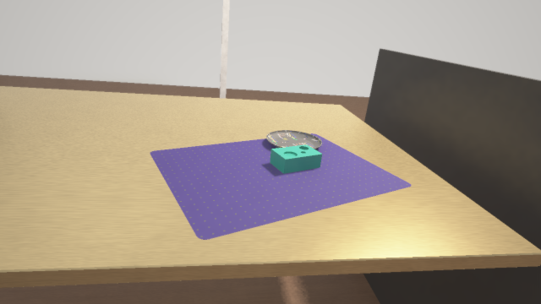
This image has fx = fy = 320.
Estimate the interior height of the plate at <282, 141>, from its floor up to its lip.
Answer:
~1.4 centimetres
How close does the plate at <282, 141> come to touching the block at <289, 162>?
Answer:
~1.0 centimetres
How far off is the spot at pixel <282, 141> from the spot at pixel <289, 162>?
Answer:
~20.5 centimetres
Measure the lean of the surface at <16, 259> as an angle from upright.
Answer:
~90 degrees
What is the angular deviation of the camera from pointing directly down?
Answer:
~68 degrees
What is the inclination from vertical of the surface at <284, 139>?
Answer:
~88 degrees
